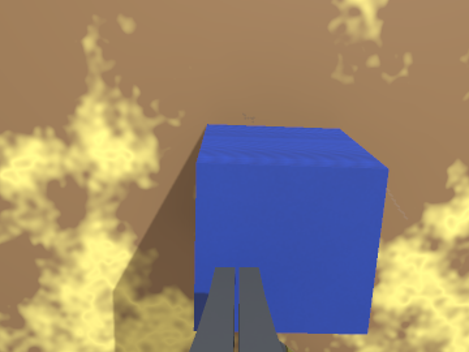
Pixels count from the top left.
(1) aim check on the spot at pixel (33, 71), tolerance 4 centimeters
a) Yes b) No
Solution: b
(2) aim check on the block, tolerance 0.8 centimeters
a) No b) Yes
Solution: a
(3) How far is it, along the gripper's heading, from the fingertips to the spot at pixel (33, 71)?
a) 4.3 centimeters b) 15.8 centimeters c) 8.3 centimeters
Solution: a
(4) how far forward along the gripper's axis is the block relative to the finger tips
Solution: 0.6 centimeters
